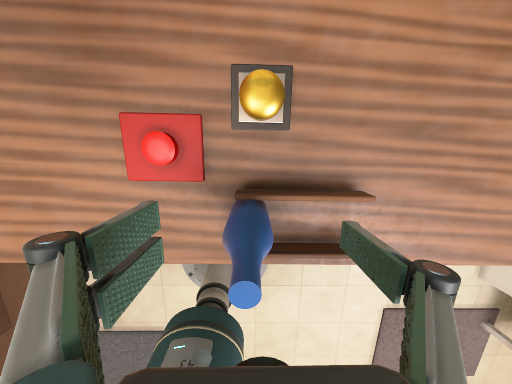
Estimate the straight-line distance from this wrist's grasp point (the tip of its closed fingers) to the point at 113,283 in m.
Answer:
0.10

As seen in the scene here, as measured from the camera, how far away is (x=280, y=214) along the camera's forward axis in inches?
13.46

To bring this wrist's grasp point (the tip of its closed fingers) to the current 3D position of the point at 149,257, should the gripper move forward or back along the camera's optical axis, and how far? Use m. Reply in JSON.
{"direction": "back", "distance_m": 0.022}

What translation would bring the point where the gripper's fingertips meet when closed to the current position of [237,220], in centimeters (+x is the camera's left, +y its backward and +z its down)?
(1.8, -4.9, -0.4)

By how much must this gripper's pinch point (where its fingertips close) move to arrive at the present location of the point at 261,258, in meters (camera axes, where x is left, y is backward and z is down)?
(-0.009, -0.015, 0.029)

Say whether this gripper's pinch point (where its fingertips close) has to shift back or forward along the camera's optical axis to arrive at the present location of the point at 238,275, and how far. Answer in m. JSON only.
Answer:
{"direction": "back", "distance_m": 0.022}

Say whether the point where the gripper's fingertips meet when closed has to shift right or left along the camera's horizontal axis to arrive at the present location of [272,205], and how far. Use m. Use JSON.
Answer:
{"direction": "right", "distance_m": 0.033}

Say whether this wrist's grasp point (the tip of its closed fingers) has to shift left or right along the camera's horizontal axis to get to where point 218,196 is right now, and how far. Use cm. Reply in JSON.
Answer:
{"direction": "left", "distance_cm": 6.3}

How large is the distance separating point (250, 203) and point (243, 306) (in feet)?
0.48

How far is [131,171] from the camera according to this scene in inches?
12.31

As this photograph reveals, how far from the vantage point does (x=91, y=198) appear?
32.9 cm

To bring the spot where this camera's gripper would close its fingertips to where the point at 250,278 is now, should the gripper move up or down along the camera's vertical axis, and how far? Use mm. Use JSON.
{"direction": "down", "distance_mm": 29}

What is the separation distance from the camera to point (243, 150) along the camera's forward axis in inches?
12.37

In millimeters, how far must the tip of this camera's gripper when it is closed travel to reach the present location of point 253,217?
52

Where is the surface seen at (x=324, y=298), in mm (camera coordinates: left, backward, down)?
(-487, -1324, 757)

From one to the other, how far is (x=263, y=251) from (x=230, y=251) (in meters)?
0.04

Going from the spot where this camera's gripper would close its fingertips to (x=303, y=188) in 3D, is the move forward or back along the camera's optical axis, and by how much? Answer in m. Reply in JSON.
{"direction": "forward", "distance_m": 0.160}

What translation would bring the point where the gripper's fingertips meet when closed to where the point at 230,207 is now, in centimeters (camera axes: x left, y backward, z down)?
(4.3, -16.6, -1.0)

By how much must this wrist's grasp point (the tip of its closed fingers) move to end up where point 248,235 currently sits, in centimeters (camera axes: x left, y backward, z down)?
(0.5, -2.8, 0.9)
